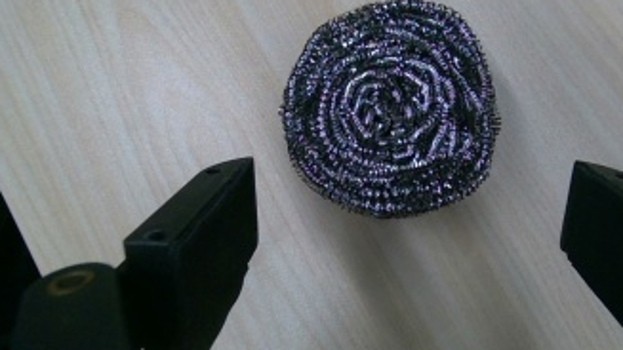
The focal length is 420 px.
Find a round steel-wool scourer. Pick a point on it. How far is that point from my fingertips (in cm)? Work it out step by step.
Where the fingertips would meet: pixel (401, 174), depth: about 11.2 cm
Round steel-wool scourer: pixel (391, 116), depth: about 10.2 cm
Ahead = object depth - fingertip depth = 10.2 - 11.2 = -1.0 cm
Right of the fingertips: about -0.3 cm
Down from the fingertips: about -1.5 cm
Straight-line distance = sqrt(ahead^2 + right^2 + down^2) = sqrt((-1.0)^2 + (-0.3)^2 + (-1.5)^2) = 1.8 cm
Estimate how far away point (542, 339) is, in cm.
13.3
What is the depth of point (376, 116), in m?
0.102
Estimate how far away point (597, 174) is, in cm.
8.3
